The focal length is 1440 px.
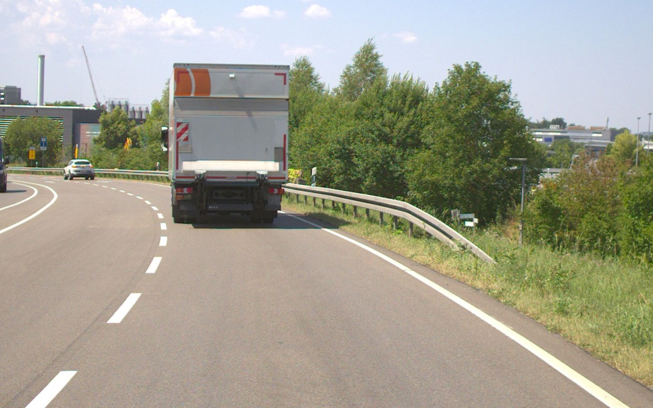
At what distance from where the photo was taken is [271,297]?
54.3 feet

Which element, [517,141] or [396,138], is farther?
[396,138]

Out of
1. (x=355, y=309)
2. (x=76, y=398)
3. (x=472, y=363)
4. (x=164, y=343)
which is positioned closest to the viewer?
(x=76, y=398)

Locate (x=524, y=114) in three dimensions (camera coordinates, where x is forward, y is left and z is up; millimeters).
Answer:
(68048, -9367, 4190)

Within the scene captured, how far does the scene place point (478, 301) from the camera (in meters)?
16.2

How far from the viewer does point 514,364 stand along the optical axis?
1119 cm

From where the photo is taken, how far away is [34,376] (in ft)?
34.1

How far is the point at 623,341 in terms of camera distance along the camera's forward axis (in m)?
12.3

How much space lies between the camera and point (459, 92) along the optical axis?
68772 millimetres

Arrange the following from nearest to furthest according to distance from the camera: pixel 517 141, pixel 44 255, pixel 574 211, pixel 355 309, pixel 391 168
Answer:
pixel 355 309, pixel 44 255, pixel 574 211, pixel 517 141, pixel 391 168

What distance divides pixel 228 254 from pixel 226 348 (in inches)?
467

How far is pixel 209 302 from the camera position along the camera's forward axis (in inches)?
624

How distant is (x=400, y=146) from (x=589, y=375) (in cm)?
6537

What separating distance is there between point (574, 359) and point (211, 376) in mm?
2961

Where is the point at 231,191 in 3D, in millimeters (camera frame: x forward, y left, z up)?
(34815, 2292, 307)

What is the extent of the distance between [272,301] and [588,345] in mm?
4848

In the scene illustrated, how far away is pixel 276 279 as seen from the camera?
62.5 ft

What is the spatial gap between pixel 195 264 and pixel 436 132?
49732 mm

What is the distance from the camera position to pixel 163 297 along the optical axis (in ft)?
53.3

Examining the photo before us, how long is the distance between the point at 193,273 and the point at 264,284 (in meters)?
1.85

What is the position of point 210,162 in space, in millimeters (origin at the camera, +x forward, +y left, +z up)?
(30852, 2478, 889)

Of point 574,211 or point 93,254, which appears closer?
point 93,254
